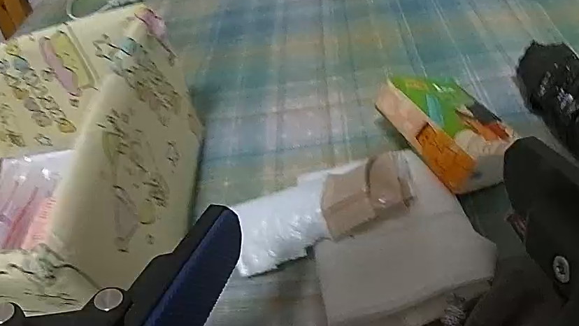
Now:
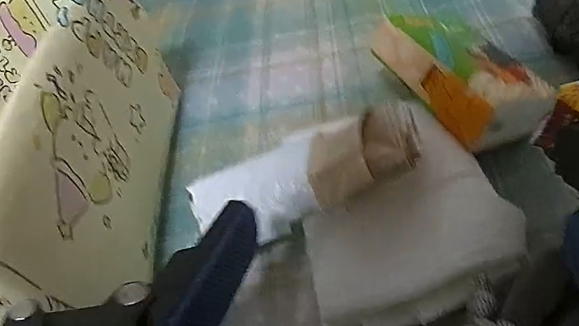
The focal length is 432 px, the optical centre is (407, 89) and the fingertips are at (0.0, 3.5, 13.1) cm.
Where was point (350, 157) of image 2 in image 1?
[357, 197]
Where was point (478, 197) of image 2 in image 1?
[459, 231]
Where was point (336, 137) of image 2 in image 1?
[345, 179]
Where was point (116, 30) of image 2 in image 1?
[157, 77]
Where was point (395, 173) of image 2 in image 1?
[392, 211]
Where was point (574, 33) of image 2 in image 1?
[550, 94]
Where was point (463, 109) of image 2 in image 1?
[449, 160]
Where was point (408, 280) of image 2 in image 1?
[399, 296]
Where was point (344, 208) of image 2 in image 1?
[350, 237]
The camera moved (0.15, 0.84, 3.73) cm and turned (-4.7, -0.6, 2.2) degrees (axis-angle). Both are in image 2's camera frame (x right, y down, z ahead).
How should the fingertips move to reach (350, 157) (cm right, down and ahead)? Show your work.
Match in image 1: (357, 197)
Lens distortion: small
With the camera's turn undone = (357, 197) rotated by (4.7, 0.6, -2.2) degrees = (366, 162)
Shift in x = 366 - 350 = 16 px
Pixels from centre = 366 - 407 = -41 px
Depth = (focal length * move right - pixels from centre * move ahead) / shift = (432 * 0.15 - (-41) * 3.73) / 16 = (64.8 - (-152.93)) / 16 = 217.73 / 16 = 13.6 cm
Right of the camera = (x - centre x) * depth / focal length = (350 - 407) * 13.6 / 432 = -1.8 cm
Down from the camera = (y - centre y) * depth / focal length = (157 - 89) * 13.6 / 432 = 2.1 cm
Offset = (right, down, depth) - fingertips = (-1.8, 2.1, 13.6) - (0.0, 3.5, 13.1) = (-1.8, -1.4, 0.5) cm
Between the fingers? maybe
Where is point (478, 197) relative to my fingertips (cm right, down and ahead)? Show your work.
Match in image 1: (459, 231)
Lens distortion: too large to triangulate
Depth ~ 14.5 cm
Right of the camera ~ 2.5 cm
Down from the camera ~ 3.8 cm
Offset = (right, down, depth) - fingertips = (2.5, 3.8, 14.5) - (0.0, 3.5, 13.1) = (2.5, 0.3, 1.4) cm
Between the fingers? maybe
